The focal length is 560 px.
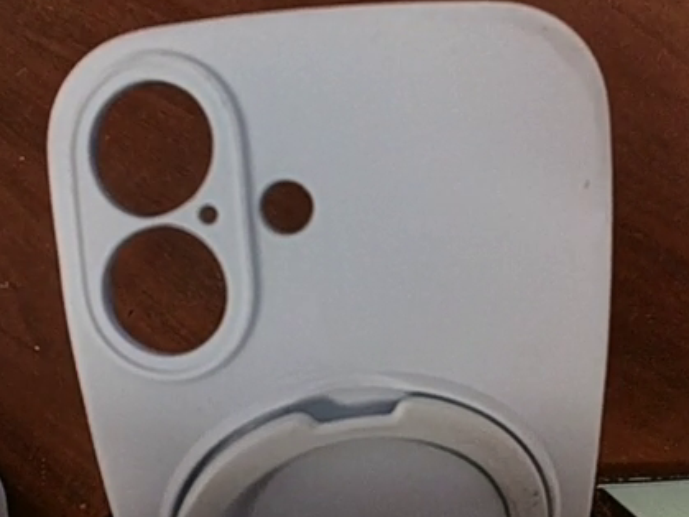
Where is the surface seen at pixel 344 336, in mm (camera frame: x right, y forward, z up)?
(0, 68, -10)

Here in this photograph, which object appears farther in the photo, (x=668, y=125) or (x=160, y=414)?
(x=668, y=125)

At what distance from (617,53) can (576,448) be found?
15.1cm

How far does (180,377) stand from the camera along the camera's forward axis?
2.71 inches

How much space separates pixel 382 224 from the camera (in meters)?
0.07

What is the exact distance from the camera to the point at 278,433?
0.07 meters

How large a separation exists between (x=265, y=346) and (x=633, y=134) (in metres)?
0.15

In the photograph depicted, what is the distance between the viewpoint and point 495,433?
0.07 m

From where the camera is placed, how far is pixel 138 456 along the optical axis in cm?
7.0

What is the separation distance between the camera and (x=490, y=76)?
0.210ft

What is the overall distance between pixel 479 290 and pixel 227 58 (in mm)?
42

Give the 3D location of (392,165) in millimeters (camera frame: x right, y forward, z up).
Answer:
(6, 66, 11)

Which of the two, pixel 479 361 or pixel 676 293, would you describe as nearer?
pixel 479 361

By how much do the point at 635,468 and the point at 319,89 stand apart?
0.16m

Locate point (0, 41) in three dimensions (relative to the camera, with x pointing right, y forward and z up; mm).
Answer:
(-154, 203, 94)

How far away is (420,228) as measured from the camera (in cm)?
6.7

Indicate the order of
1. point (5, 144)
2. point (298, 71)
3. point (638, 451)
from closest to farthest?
1. point (298, 71)
2. point (638, 451)
3. point (5, 144)

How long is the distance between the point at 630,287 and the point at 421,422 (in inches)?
4.84

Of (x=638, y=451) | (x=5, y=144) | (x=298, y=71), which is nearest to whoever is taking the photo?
(x=298, y=71)

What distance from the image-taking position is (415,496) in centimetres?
7.1

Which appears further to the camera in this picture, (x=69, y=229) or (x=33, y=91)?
(x=33, y=91)

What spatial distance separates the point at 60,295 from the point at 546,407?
17.4cm

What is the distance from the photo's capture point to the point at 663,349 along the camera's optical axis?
15.7 centimetres
